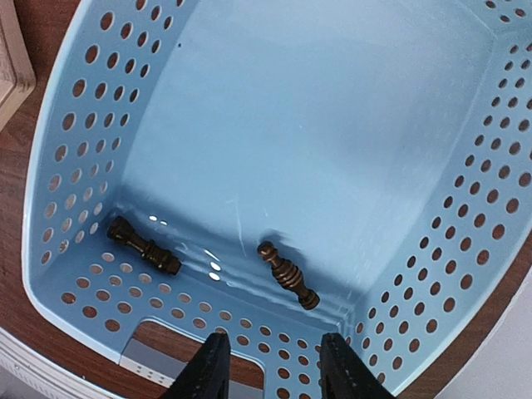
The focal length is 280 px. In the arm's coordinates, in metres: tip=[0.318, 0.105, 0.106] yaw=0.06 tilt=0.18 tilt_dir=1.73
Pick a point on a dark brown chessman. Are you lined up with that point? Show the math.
Dark brown chessman: pixel (287, 273)
Where the gripper would land: (276, 251)
Offset right in the picture: about 0.007 m
Offset up in the picture: about -0.014 m
Picture right, in the arm's axes = (cos(yaw), sin(yaw)) = (cos(0.06), sin(0.06)) = (0.998, 0.060)
Picture up, in the arm's axes = (-sin(yaw), cos(yaw)) = (-0.060, 0.998)
Move = offset right * picture right + offset up * picture up = 0.007 * (0.998, 0.060) + (-0.014) * (-0.060, 0.998) = (0.008, -0.014) m
Target = tip + move = (0.318, 0.105) + (0.008, -0.014) = (0.326, 0.091) m
Distance to move = sqrt(0.008^2 + (-0.014)^2) = 0.016 m
Lined up (within 0.02 m)? 0.016 < 0.02, so yes
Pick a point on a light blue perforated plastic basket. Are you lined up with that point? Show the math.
Light blue perforated plastic basket: pixel (353, 133)
Where the gripper would land: (276, 251)
Offset right in the picture: about 0.048 m
Offset up in the picture: about 0.073 m
Picture right, in the arm's axes = (cos(yaw), sin(yaw)) = (cos(0.06), sin(0.06)) = (0.998, 0.060)
Picture up, in the arm's axes = (-sin(yaw), cos(yaw)) = (-0.060, 0.998)
Move = offset right * picture right + offset up * picture up = 0.048 * (0.998, 0.060) + 0.073 * (-0.060, 0.998) = (0.044, 0.076) m
Target = tip + move = (0.318, 0.105) + (0.044, 0.076) = (0.362, 0.181) m
Distance to move = sqrt(0.044^2 + 0.076^2) = 0.088 m
Lined up (within 0.02 m)? 0.088 >= 0.02, so no
